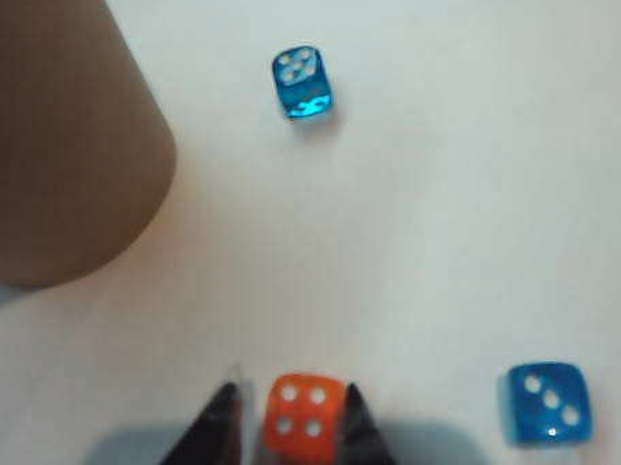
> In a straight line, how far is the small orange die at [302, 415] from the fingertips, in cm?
0.6
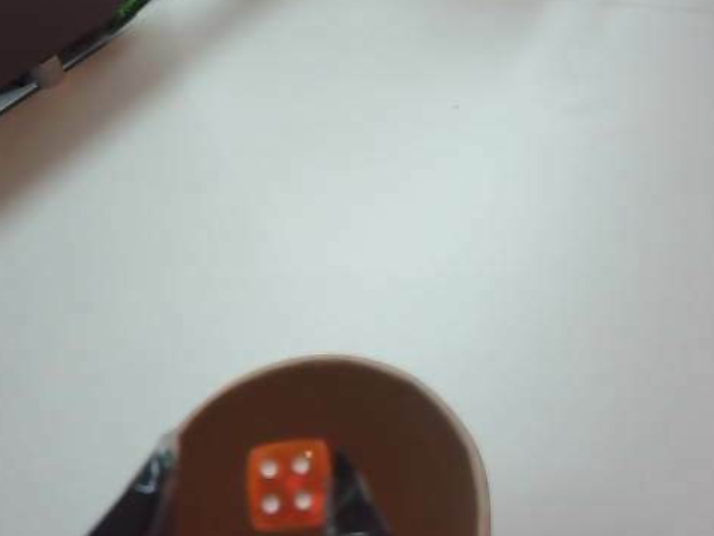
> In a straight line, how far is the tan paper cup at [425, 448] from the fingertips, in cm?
7.3
